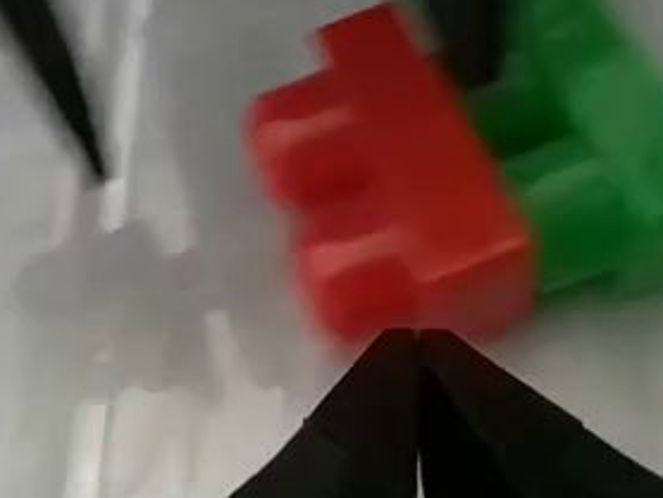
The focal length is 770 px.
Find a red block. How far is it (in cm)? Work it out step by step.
Pixel: (413, 237)
Endpoints: (294, 244), (480, 143)
Size in the image = sqrt((480 - 294)**2 + (244 - 143)**2) = 212 px
Real size ~ 3.7 cm
Distance from the camera = focal length * real size / size in the image = 770 * 3.7 / 212 = 13.4 cm
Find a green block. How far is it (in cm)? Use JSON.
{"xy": [618, 175], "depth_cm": 13.4}
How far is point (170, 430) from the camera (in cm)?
14.3
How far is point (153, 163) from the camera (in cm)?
17.7
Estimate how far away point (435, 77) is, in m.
0.144
